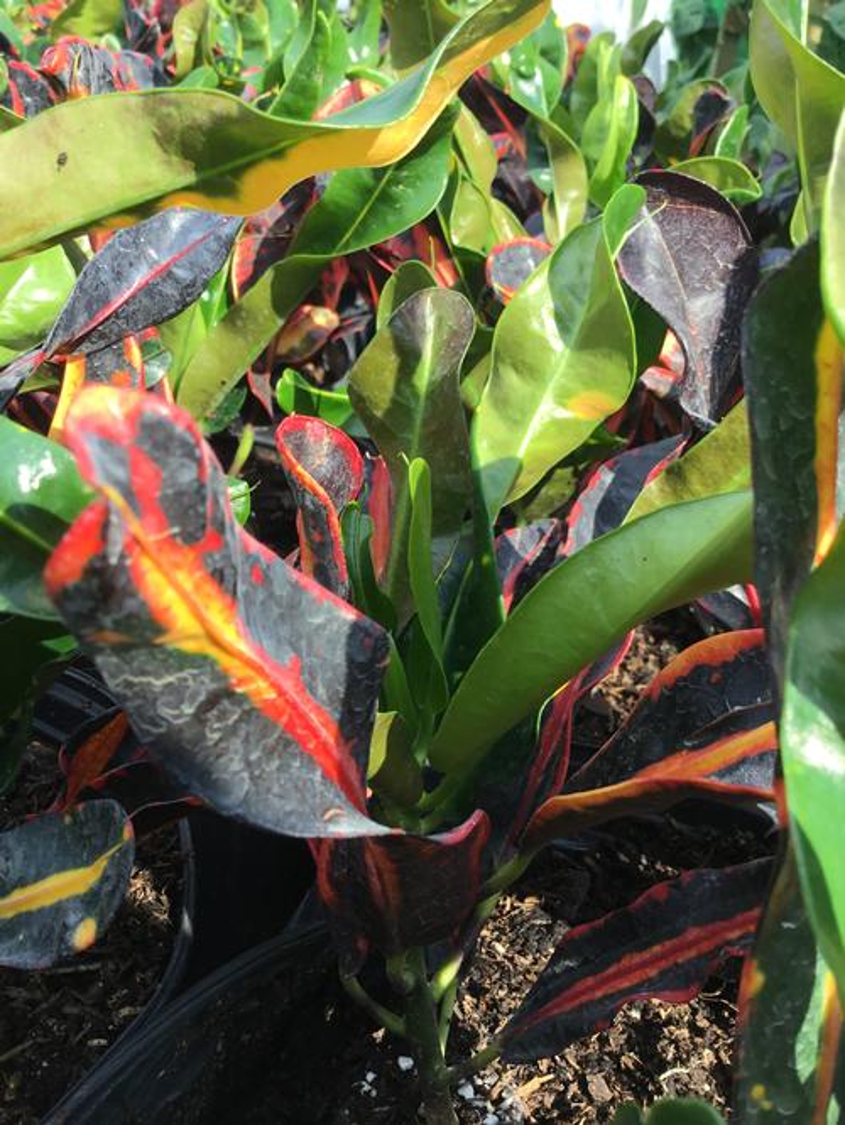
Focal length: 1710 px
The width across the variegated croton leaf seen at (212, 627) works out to 5 cm.
